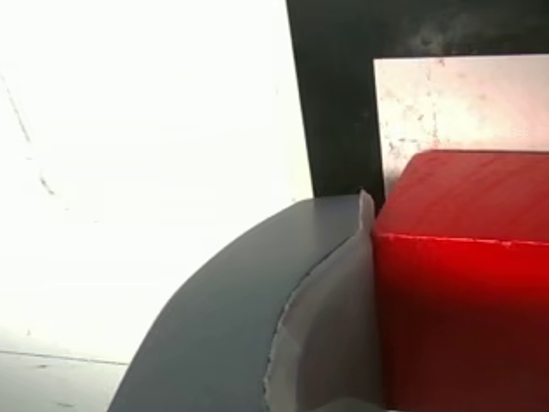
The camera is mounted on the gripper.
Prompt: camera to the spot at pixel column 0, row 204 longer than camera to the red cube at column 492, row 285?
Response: yep

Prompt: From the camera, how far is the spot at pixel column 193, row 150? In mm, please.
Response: 175mm

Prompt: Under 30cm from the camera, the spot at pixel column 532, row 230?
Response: yep

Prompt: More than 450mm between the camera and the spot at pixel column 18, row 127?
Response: nope

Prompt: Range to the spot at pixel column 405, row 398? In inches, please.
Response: 4.9in

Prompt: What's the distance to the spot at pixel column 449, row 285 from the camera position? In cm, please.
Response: 11.3cm

